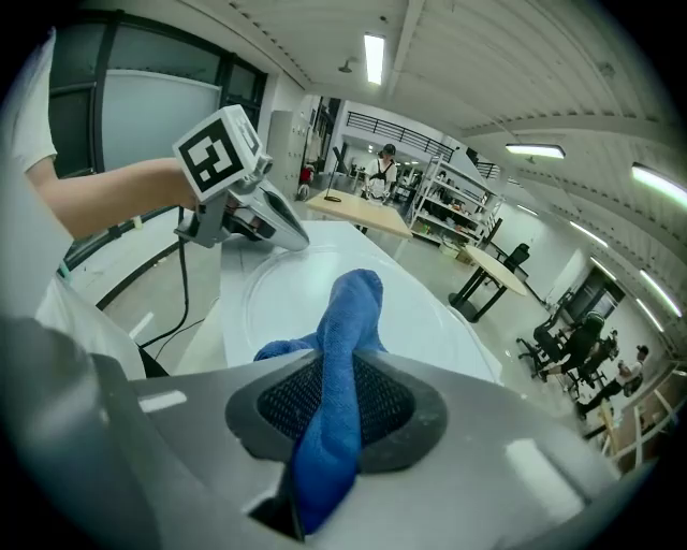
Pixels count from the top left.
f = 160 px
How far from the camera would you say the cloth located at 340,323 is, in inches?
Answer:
4.0
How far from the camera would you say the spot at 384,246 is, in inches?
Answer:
109.1
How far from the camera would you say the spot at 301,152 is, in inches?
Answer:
113.9
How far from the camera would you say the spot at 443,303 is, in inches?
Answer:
78.0
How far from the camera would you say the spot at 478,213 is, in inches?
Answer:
124.9
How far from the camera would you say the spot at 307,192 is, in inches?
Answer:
148.6
